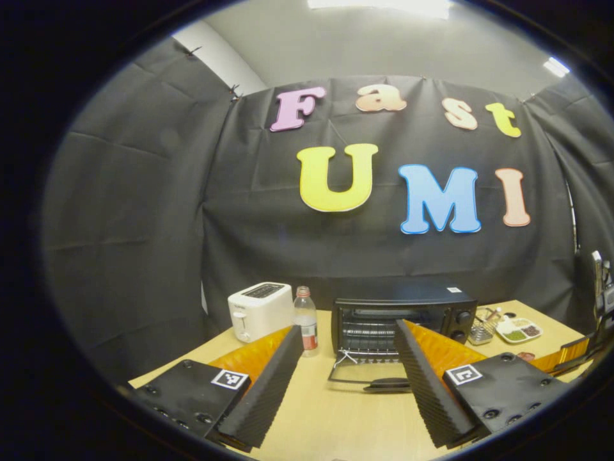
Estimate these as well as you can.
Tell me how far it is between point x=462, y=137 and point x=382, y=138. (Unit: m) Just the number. 0.420
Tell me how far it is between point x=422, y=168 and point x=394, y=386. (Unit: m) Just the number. 0.862
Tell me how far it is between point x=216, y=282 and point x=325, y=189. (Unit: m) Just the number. 0.739
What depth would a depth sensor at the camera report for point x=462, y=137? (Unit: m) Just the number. 0.675
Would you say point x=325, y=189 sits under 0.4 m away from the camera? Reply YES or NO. NO
